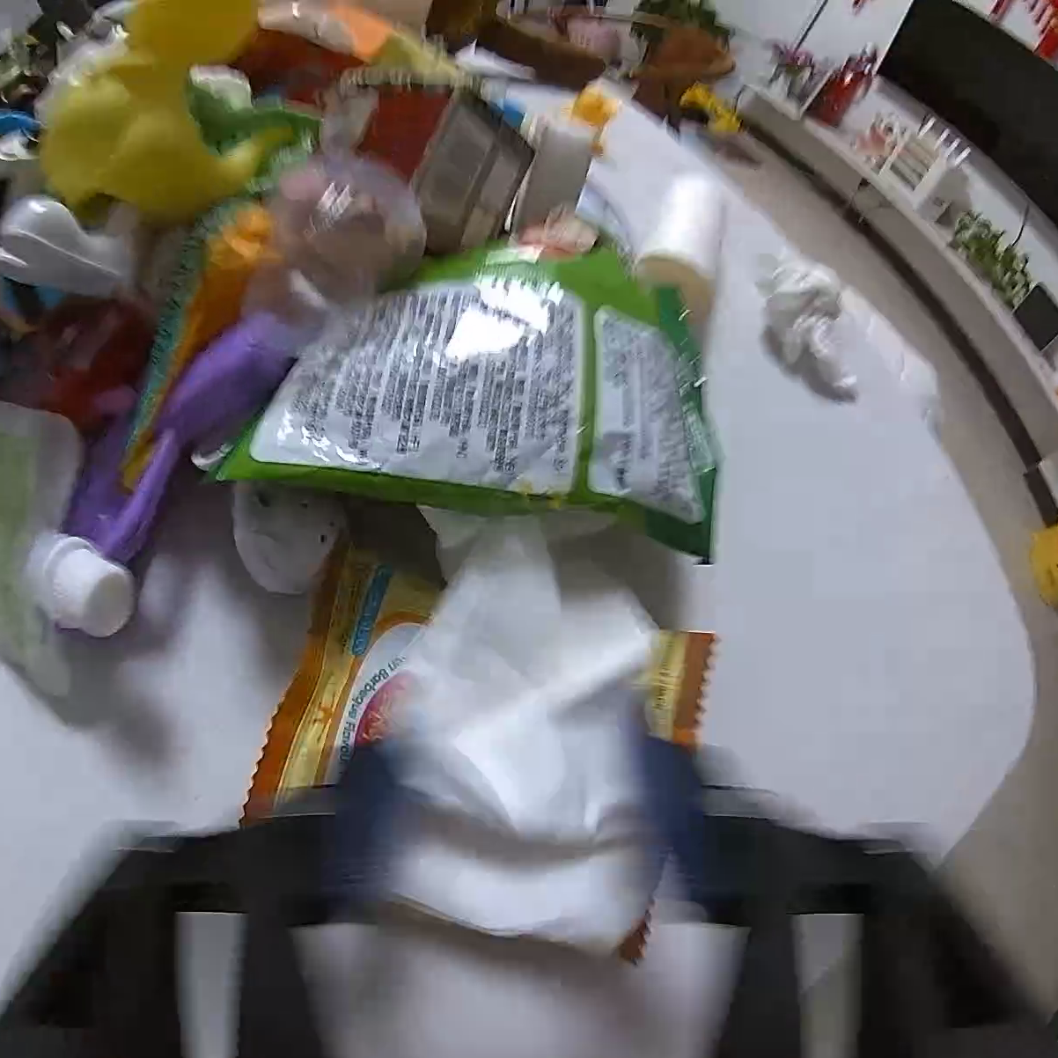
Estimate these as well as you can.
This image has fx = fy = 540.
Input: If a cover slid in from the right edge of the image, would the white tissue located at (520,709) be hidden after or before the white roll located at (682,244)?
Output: after
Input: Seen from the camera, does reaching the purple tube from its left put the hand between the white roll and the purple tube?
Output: no
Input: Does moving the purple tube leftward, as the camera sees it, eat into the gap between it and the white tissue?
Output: no
